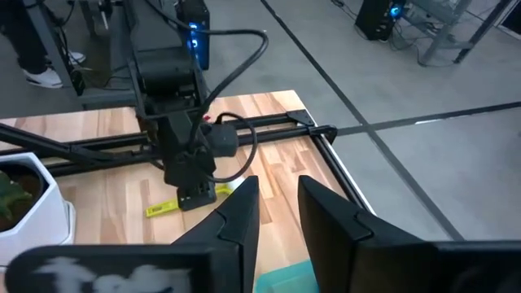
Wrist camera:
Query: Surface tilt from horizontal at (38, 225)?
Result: 83 deg
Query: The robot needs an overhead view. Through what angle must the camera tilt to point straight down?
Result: 42 deg
